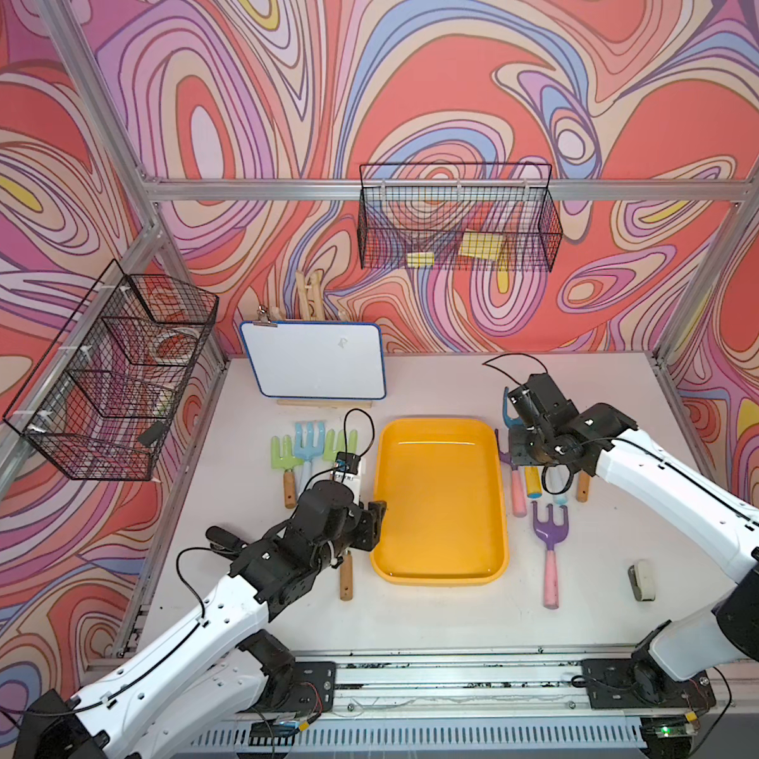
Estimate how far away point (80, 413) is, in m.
0.717
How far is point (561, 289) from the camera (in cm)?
112.0
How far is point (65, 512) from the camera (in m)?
0.737
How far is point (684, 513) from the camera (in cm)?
48.0
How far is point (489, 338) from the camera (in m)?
1.233
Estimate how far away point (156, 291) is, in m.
0.959
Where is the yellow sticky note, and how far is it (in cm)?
(476, 245), 91.0 cm
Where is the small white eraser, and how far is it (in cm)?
(642, 583), 82.7 cm
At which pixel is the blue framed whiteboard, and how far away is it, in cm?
(339, 361), 99.4 cm
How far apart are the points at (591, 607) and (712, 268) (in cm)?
77.9
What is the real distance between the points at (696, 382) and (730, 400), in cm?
13.2
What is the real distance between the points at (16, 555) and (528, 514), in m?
0.833
